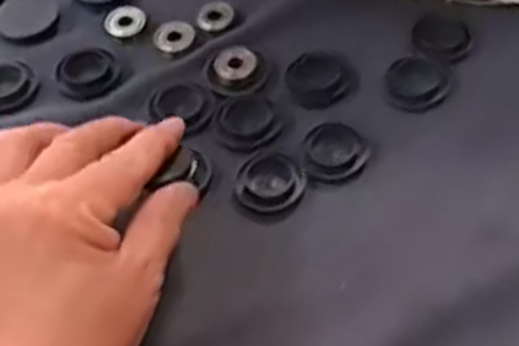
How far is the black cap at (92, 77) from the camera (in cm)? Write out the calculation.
Edges: (55, 73), (121, 73)
Real size ≈ 3.5 cm
Size in the image = 121 − 55 = 66 px
Focal length ≈ 940 px
Depth = focal length × real size / size in the image = 940 × 3.5 / 66 = 49.8 cm
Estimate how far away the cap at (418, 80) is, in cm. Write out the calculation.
Edges: (384, 84), (451, 84)
Real size ≈ 3.5 cm
Size in the image = 451 − 384 = 67 px
Depth = focal length × real size / size in the image = 940 × 3.5 / 67 = 49.1 cm
